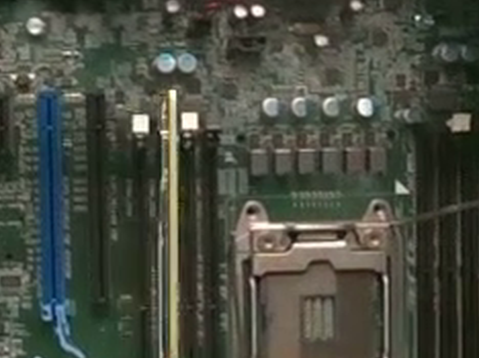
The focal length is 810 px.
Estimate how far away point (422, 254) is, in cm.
35.6
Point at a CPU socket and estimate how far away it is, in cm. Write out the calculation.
Location: (316, 305)
Opposite edges: (235, 318), (403, 315)
Size in pixels = √((403 − 235)² + (318 − 315)²) = 168 px
Actual size ≈ 7.5 cm
Depth = focal length × actual size / size in pixels = 810 × 7.5 / 168 = 36.2 cm
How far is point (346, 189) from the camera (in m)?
0.36
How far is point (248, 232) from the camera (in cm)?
35.3
